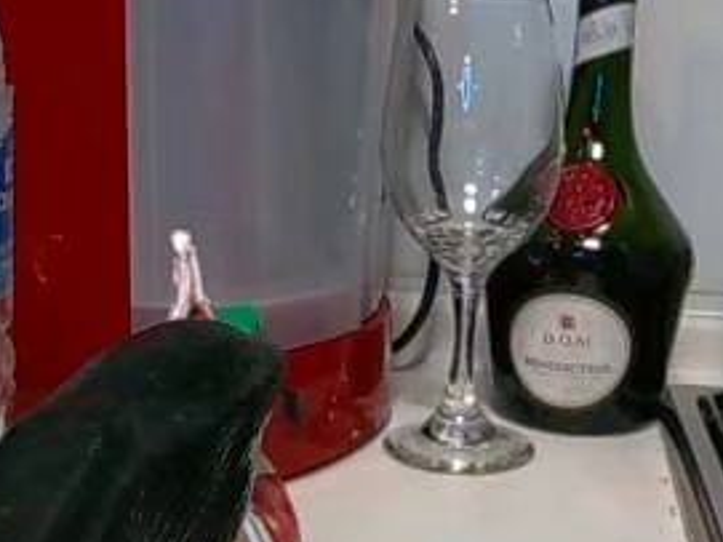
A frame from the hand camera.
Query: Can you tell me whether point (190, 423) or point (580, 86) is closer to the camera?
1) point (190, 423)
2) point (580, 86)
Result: 1) point (190, 423)
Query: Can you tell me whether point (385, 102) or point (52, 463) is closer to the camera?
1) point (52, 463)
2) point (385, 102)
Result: 1) point (52, 463)
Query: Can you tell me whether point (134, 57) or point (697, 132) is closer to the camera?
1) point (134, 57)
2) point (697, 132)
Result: 1) point (134, 57)
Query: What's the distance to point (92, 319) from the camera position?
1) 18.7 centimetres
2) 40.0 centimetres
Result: 2) 40.0 centimetres
